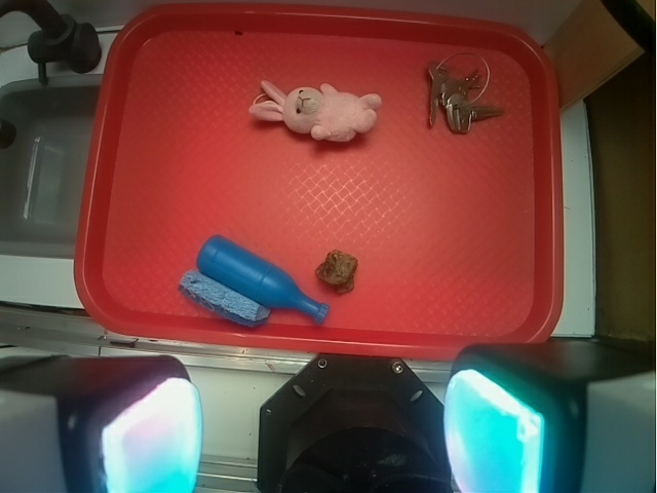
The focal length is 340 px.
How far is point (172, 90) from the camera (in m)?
0.307
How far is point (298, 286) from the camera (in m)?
0.290
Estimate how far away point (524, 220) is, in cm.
29.4
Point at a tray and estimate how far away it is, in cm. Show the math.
Position in the image: (452, 268)
Opposite edges: (88, 163), (561, 196)
Apparent size = sqrt((561 - 88)^2 + (196 - 163)^2) = 474 px
Actual size ≈ 41.4 cm
Distance = focal length * actual size / apparent size = 340 * 41.4 / 474 = 29.7 cm
